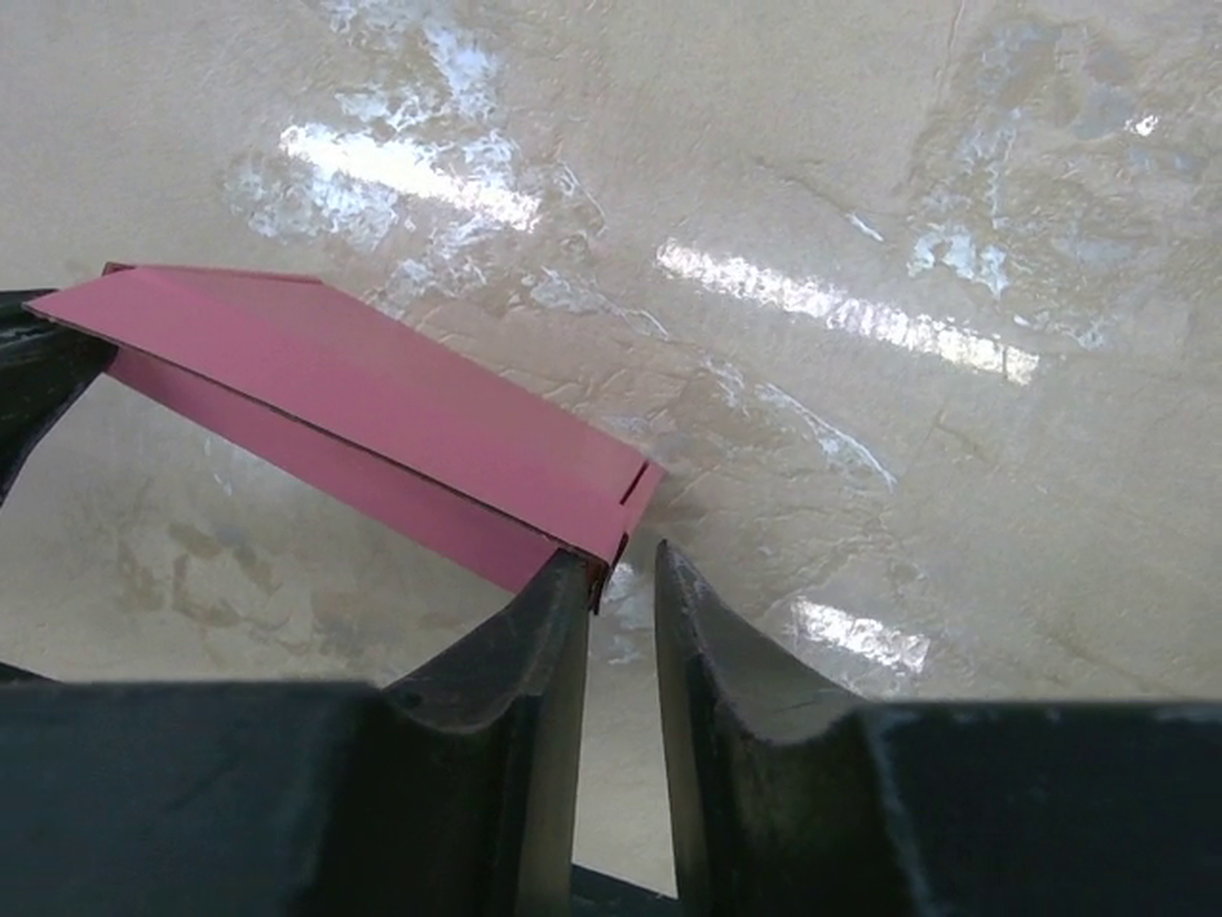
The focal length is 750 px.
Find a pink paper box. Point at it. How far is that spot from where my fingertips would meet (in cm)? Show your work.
Where the fingertips would meet: pixel (619, 560), depth: about 14.9 cm
Pink paper box: pixel (472, 467), depth: about 15.1 cm
Ahead = object depth - fingertip depth = 15.1 - 14.9 = 0.2 cm
Right of the fingertips: about -2.9 cm
Down from the fingertips: about -1.9 cm
Total distance = sqrt(ahead^2 + right^2 + down^2) = sqrt(0.2^2 + (-2.9)^2 + (-1.9)^2) = 3.5 cm
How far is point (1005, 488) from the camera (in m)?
0.227
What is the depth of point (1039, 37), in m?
0.211
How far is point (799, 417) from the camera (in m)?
0.230
